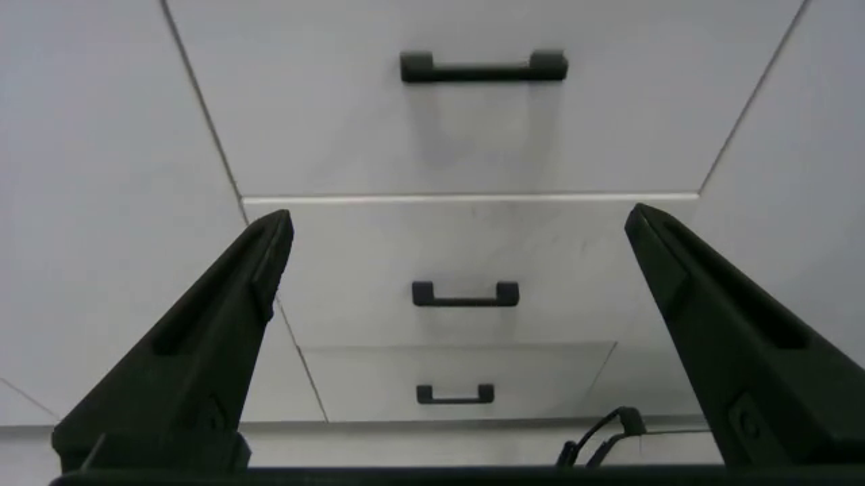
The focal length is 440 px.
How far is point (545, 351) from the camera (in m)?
0.507
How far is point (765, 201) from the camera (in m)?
0.366
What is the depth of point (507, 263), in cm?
41.2
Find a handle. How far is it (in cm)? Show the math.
Position in the image: (545, 68)
Endpoints: (400, 67), (566, 65)
Apparent size = √((566 − 400)² + (67 − 65)²) = 166 px
Real size ≈ 10.6 cm
Depth = focal length × real size / apparent size = 440 × 10.6 / 166 = 28.1 cm
